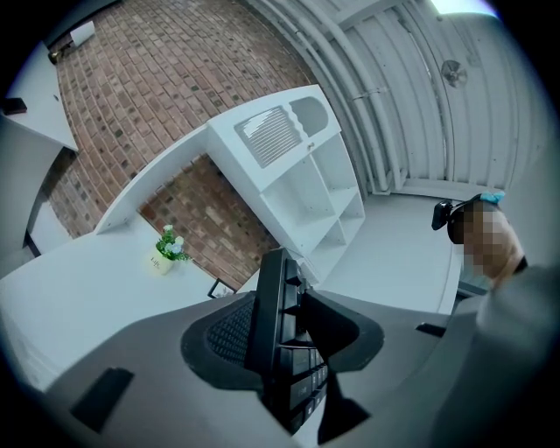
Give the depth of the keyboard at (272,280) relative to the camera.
10.9 cm.
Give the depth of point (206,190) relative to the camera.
63.3 cm.
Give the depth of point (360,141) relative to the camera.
107.1 cm.
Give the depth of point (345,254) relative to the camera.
120.7 cm.
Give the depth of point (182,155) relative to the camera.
38.2 cm.
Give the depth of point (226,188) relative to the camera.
68.5 cm.
